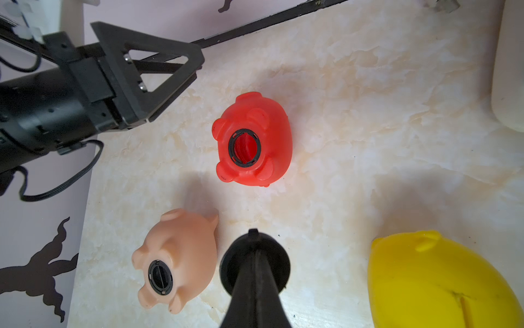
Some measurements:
Q: Depth of the peach pig near (181, 255) from the viewer?
A: 23.8 cm
Q: Can you tell whether the red pig near (255, 141) is broader than 5.9 cm?
A: yes
Q: The red pig near (255, 141) and the black plug: which of them is farther from the lens?
A: the red pig
Q: Depth to the yellow pig near (439, 284), please.
A: 13.7 cm
